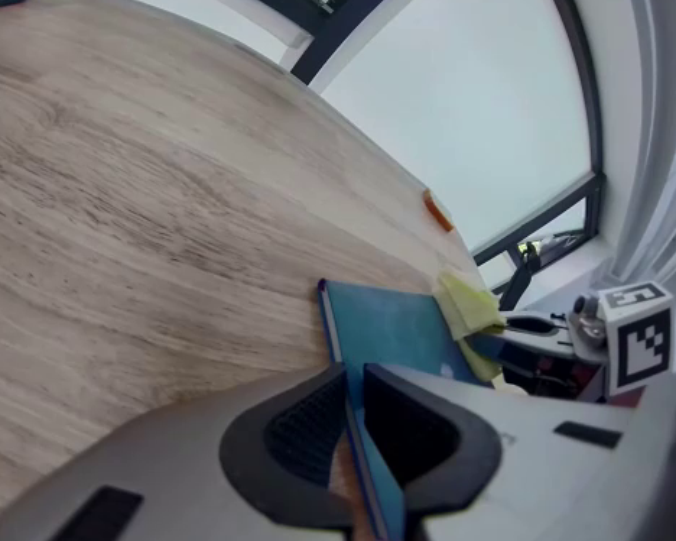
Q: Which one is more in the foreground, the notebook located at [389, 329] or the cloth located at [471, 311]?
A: The notebook is closer to the camera.
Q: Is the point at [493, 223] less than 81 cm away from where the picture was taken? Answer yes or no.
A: No.
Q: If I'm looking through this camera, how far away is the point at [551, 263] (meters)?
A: I'd estimate 1.440 m.
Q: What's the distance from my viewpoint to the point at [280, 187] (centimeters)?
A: 16.1 cm.
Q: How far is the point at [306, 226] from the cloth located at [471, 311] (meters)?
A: Somewhere around 0.165 m.
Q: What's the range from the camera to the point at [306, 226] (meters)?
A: Approximately 0.158 m.
